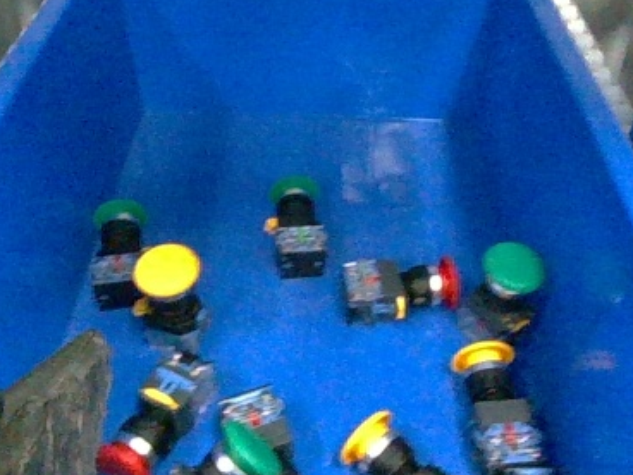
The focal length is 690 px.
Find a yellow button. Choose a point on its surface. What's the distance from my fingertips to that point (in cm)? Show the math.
Where the fingertips would meet: at (381, 353), depth: about 10.2 cm
Yellow button: at (169, 272), depth: about 42.7 cm
Ahead = object depth - fingertip depth = 42.7 - 10.2 = 32.5 cm
Right of the fingertips: about -10.3 cm
Down from the fingertips: about 1.9 cm
Total distance = sqrt(ahead^2 + right^2 + down^2) = sqrt(32.5^2 + (-10.3)^2 + 1.9^2) = 34.1 cm
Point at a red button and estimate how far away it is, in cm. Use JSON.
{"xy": [122, 467], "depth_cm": 34.9}
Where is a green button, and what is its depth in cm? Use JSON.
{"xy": [253, 453], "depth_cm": 34.1}
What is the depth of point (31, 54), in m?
0.423
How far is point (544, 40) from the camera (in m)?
0.474
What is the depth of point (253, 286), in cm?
49.8
